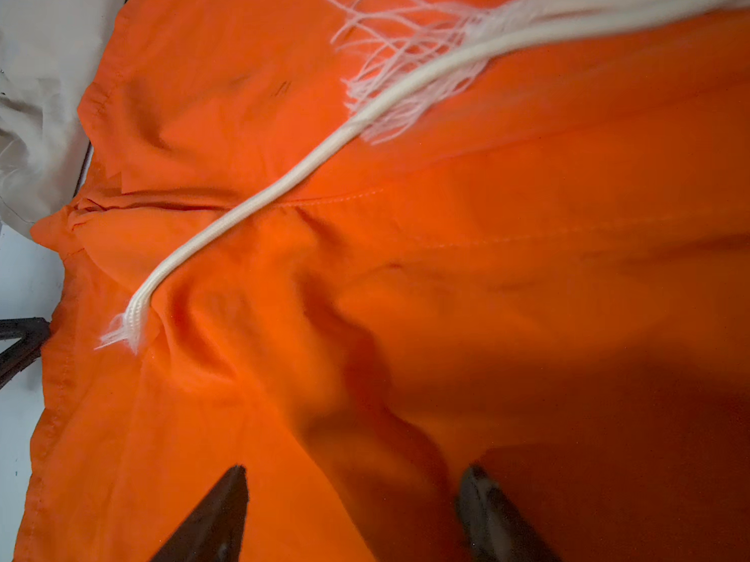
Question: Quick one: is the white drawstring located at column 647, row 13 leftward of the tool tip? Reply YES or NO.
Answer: NO

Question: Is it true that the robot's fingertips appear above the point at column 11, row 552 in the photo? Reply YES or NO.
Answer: YES

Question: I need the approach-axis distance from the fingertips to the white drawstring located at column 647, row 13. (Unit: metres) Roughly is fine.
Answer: 0.03 metres

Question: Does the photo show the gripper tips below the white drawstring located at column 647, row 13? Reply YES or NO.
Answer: YES

